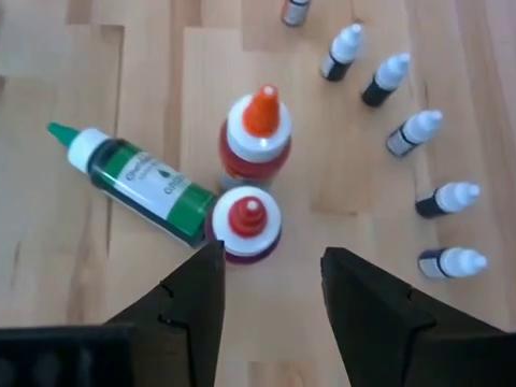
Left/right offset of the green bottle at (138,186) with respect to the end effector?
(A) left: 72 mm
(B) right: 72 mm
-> (A)
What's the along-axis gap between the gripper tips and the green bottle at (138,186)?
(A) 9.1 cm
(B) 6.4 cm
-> (A)
